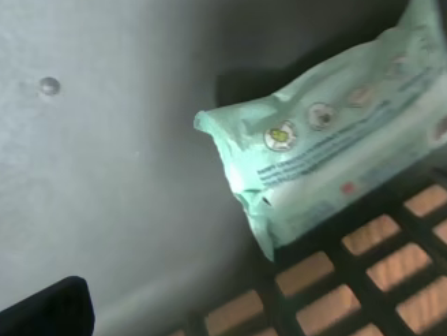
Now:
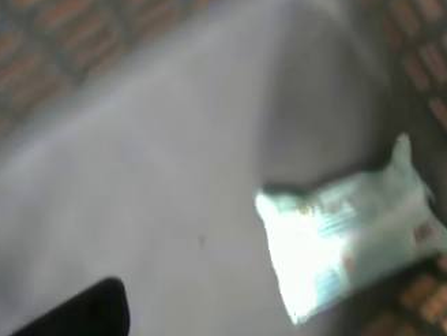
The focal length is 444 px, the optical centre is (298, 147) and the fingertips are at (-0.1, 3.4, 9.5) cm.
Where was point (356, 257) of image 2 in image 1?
[359, 179]
